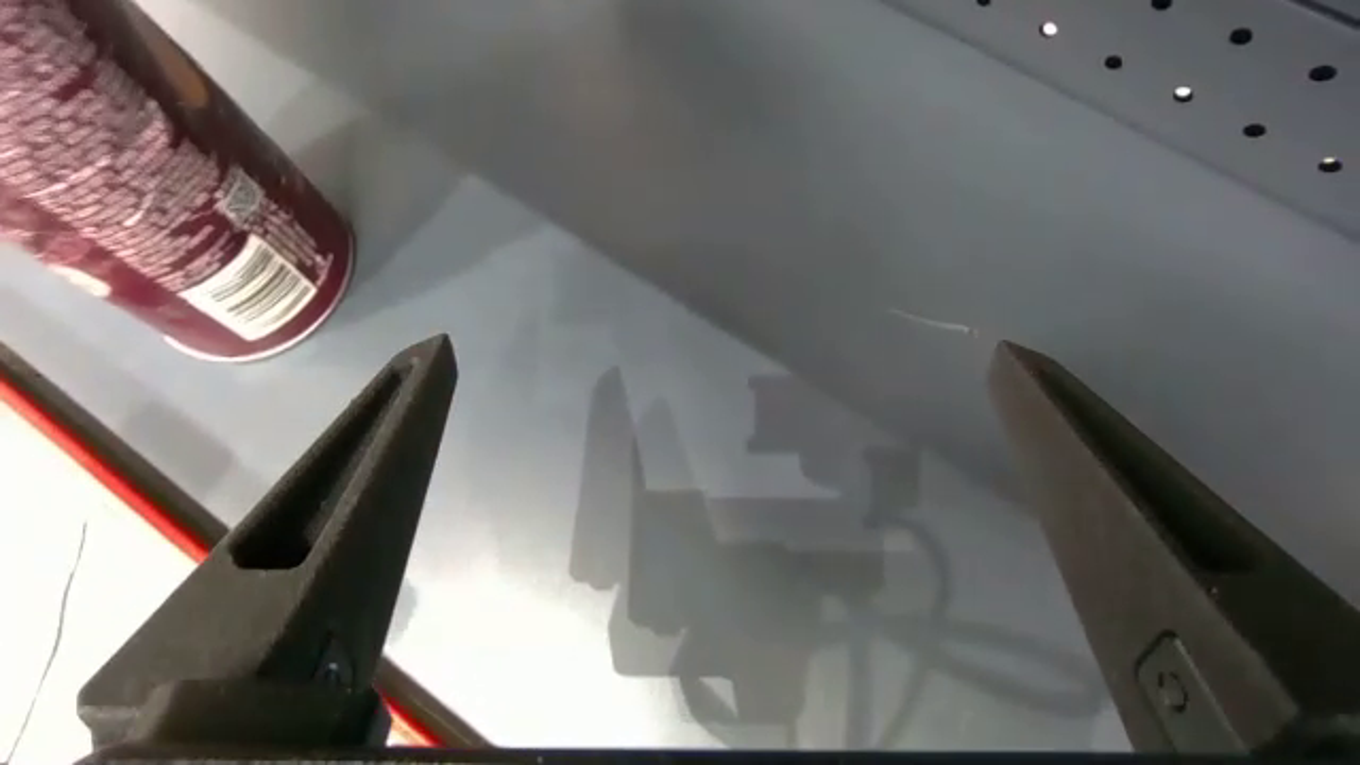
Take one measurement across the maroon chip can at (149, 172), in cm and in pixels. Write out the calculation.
Physical size ≈ 5.5 cm
Endpoints: (53, 269), (226, 96)
Size in pixels = √((226 - 53)² + (269 - 96)²) = 245 px
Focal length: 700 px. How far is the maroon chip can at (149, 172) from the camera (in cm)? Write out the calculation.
Distance = focal length × physical size / size in pixels = 700 × 5.5 / 245 = 15.7 cm
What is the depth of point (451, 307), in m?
0.243
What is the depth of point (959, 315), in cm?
23.9
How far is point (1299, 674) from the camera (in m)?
0.064
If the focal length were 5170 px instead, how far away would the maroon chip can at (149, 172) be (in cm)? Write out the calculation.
Distance = focal length × physical size / size in pixels = 5170 × 5.5 / 245 = 116.1 cm
